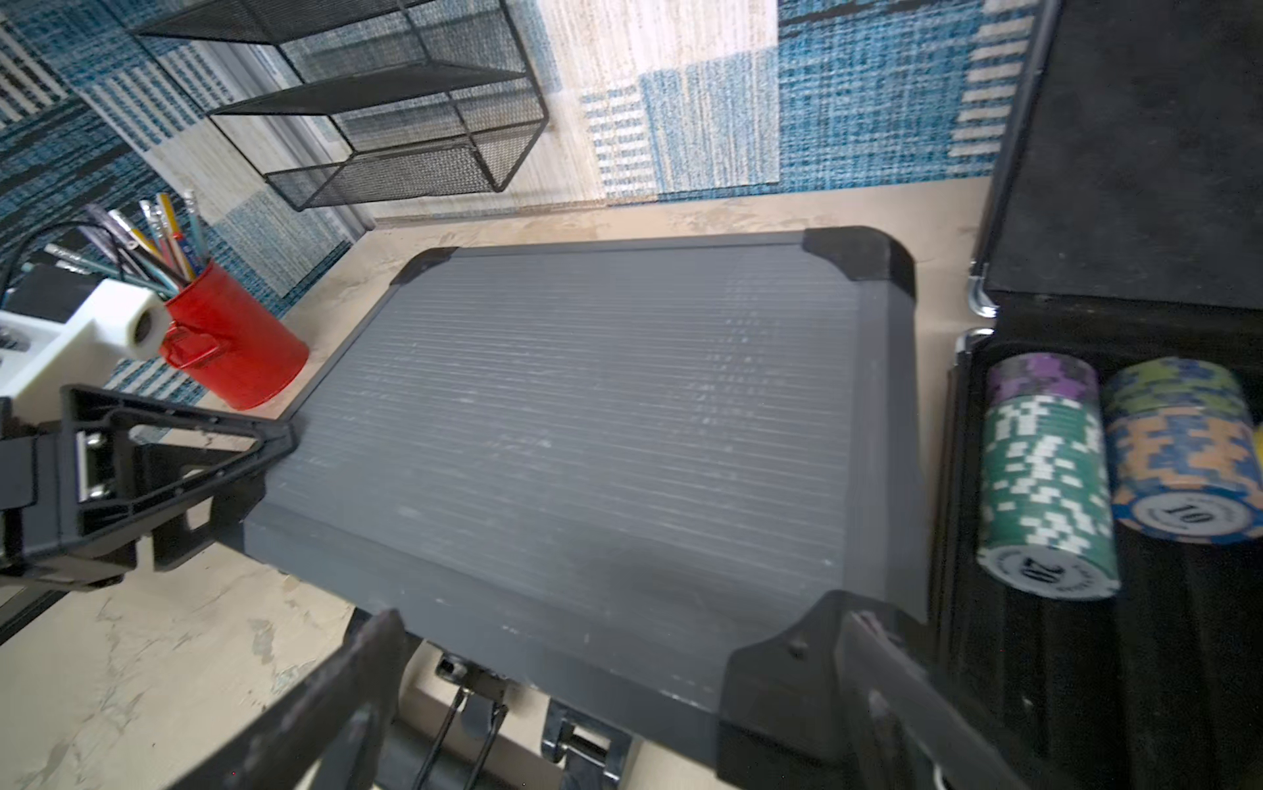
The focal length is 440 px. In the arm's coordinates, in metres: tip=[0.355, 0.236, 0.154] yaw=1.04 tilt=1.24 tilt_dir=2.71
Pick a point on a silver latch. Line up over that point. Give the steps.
Silver latch: at (580, 745)
Spot straight below the gripper: (665, 689)
Error right in the image ≈ -0.050 m
Error up in the image ≈ -0.002 m
Image right, in the arm's axes = (cos(yaw), sin(yaw)) = (cos(1.04), sin(1.04)) = (0.506, 0.862)
Image up, in the arm's axes = (-sin(yaw), cos(yaw)) = (-0.862, 0.506)
Move = error right * image right + error up * image up = -0.050 * (0.506, 0.862) + (-0.002) * (-0.862, 0.506) = (-0.024, -0.044) m
New position = tip + move = (0.355, 0.236) + (-0.024, -0.044) = (0.331, 0.192) m
Length of the move = sqrt((-0.024)^2 + (-0.044)^2) = 0.050 m
Lined up already (within 0.02 m)? 0.050 >= 0.02, so no
